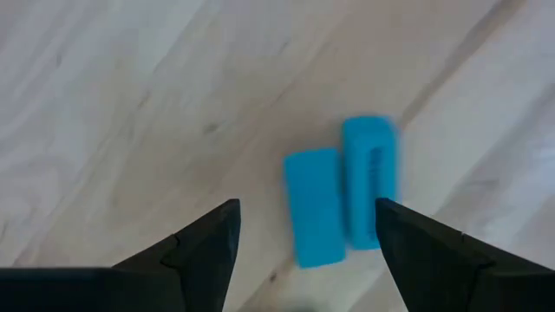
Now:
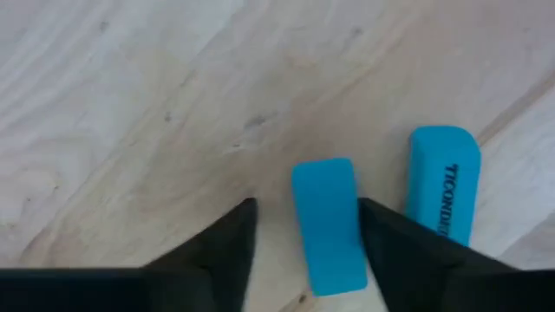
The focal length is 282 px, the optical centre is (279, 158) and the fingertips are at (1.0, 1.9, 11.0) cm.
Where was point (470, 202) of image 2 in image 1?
[392, 177]
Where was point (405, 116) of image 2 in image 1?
[335, 109]
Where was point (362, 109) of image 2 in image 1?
[299, 108]
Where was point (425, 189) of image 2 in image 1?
[355, 171]
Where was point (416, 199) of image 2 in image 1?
[349, 180]
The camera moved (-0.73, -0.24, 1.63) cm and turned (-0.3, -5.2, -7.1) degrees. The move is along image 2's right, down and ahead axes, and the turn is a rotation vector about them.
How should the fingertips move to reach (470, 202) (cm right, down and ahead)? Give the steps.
In image 1: (392, 177)
Lens distortion: small
Without the rotation = (392, 177) rotated by (0.3, 5.2, 7.1) degrees = (419, 192)
Disparity in x = 419 - 470 = -51 px
Pixels from centre = 419 - 279 = 140 px
Depth = (focal length × move right - pixels from centre × move ahead) / disparity = (282 × (-0.73) - 140 × 1.63) / (-51) = (-205.86 - 228.2) / (-51) = -434.06 / (-51) = 8.5 cm
Right of the camera = (x - centre x) × depth / focal length = (470 - 279) × 8.5 / 282 = 5.8 cm
Down from the camera = (y - centre y) × depth / focal length = (202 - 158) × 8.5 / 282 = 1.3 cm
From the fingertips = (right, down, depth) - fingertips = (5.8, 1.3, 8.5) - (1.0, 1.9, 11.0) = (4.8, -0.6, -2.5) cm
Between the fingers? maybe
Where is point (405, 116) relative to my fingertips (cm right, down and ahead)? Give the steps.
In image 1: (335, 109)
Lens distortion: small
Without the rotation = (335, 109) rotated by (0.3, 5.2, 7.1) degrees = (368, 115)
Disparity in x = 368 - 405 = -37 px
Pixels from centre = 368 - 279 = 89 px
Depth = (focal length × move right - pixels from centre × move ahead) / disparity = (282 × (-0.73) - 89 × 1.63) / (-37) = (-205.86 - 145.07) / (-37) = -350.93 / (-37) = 9.5 cm
Right of the camera = (x - centre x) × depth / focal length = (405 - 279) × 9.5 / 282 = 4.2 cm
Down from the camera = (y - centre y) × depth / focal length = (116 - 158) × 9.5 / 282 = -1.4 cm
From the fingertips = (right, down, depth) - fingertips = (4.2, -1.4, 9.5) - (1.0, 1.9, 11.0) = (3.2, -3.3, -1.5) cm
Between the fingers? no
